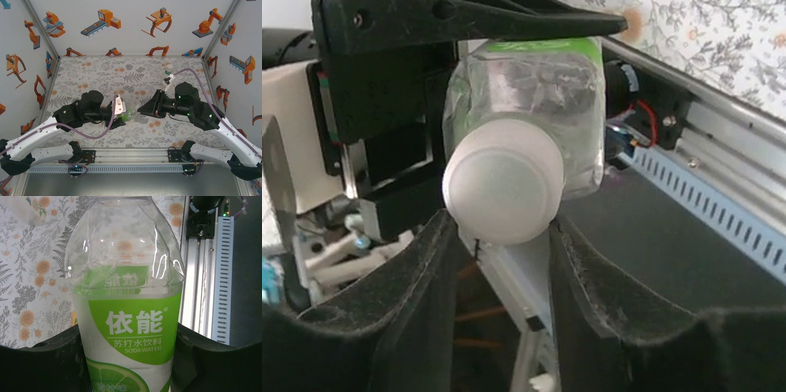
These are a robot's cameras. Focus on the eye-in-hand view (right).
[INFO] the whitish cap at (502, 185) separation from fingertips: 2.0cm
